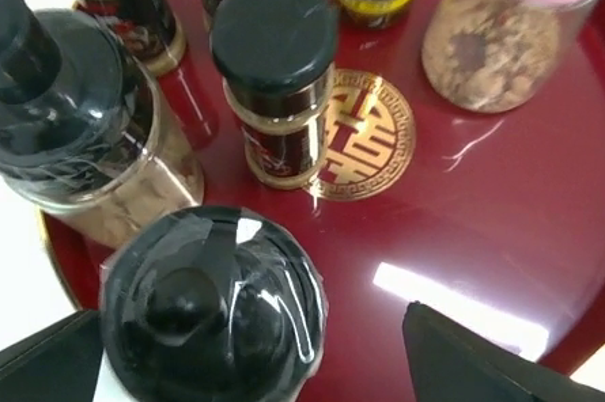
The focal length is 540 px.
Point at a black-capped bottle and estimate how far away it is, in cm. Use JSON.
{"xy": [60, 110], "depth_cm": 15.5}
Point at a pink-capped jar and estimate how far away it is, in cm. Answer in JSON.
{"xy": [520, 0], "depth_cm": 19.3}
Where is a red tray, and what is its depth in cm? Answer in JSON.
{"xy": [522, 222], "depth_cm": 25.4}
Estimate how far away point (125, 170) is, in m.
0.179
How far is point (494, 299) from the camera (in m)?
0.248
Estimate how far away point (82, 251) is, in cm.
25.8
